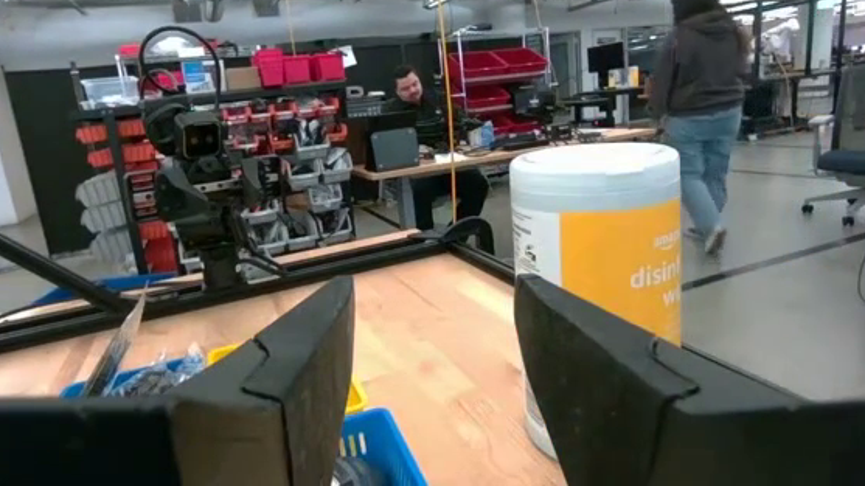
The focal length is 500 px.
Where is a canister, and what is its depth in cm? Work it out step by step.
Position in the image: (600, 284)
Endpoints: (514, 245), (678, 243)
Span in the image = √((678 − 514)² + (245 − 243)²) = 164 px
Physical span ≈ 9.8 cm
Depth = focal length × physical span / span in the image = 500 × 9.8 / 164 = 29.9 cm
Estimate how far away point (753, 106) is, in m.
5.243
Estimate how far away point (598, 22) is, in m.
5.338
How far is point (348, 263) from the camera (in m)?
0.798
